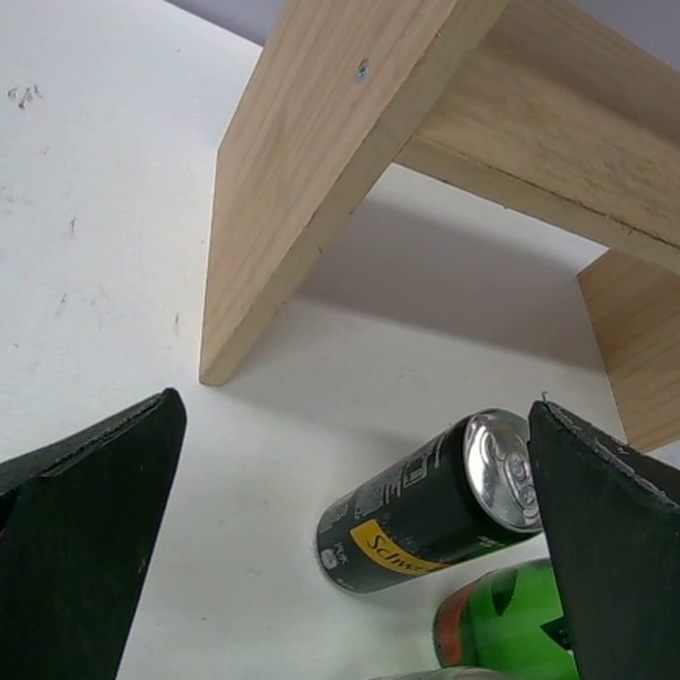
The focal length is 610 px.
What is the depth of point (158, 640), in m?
0.288
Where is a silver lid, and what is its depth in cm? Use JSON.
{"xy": [496, 436], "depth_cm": 26.0}
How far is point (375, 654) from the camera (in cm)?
33.9
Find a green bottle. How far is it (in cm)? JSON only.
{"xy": [502, 622], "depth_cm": 31.7}
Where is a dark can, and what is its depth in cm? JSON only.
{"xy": [458, 502], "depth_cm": 25.0}
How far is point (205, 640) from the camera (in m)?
0.298
